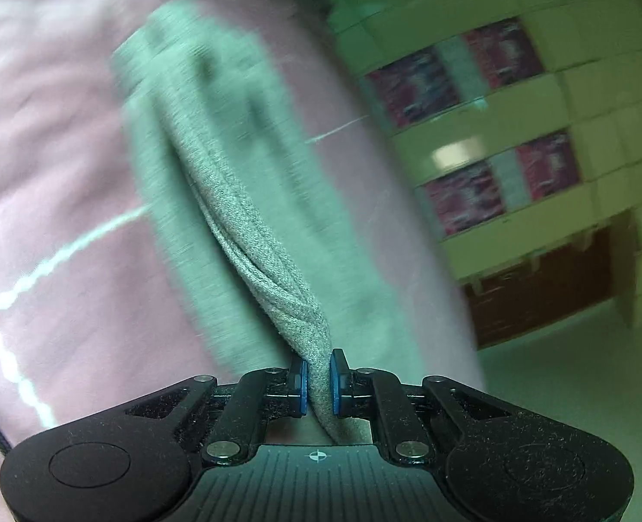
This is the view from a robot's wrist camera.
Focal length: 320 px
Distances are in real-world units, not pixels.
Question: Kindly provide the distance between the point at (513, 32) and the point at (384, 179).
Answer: They're about 1.80 meters apart.

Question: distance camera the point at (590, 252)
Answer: 2.35 meters from the camera.

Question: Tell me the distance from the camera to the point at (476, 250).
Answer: I'd say 2.21 meters.

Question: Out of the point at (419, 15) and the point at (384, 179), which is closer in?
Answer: The point at (384, 179) is in front.

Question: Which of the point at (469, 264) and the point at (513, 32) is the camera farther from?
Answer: That would be the point at (469, 264).

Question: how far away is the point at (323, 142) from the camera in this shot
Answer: I'd estimate 0.43 meters.

